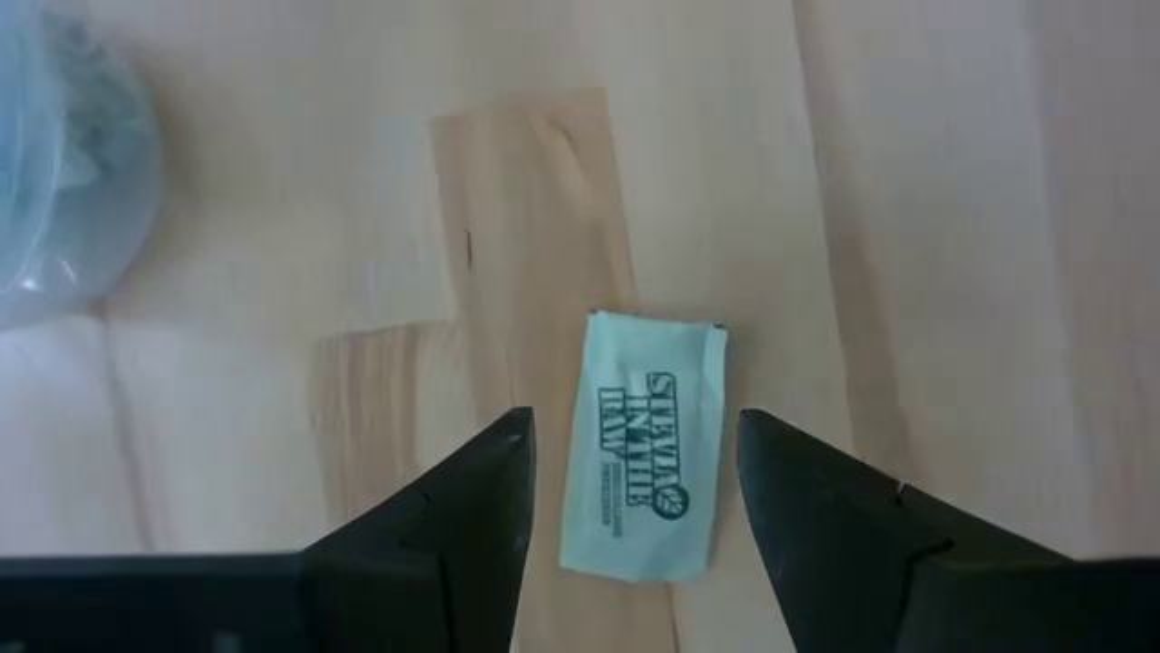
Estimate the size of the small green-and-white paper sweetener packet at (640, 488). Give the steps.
True size: about 6.2 cm
Edges: (631, 581), (659, 321)
Apparent size = sqrt((659 - 631)^2 + (581 - 321)^2) = 262 px
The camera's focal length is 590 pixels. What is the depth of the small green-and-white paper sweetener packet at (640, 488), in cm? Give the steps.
Depth = focal length * true size / apparent size = 590 * 6.2 / 262 = 14.0 cm
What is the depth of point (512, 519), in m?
0.085
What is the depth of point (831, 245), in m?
0.131
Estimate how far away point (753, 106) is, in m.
0.131
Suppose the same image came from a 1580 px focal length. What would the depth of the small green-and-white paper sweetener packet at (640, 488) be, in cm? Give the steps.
Depth = focal length * true size / apparent size = 1580 * 6.2 / 262 = 37.4 cm
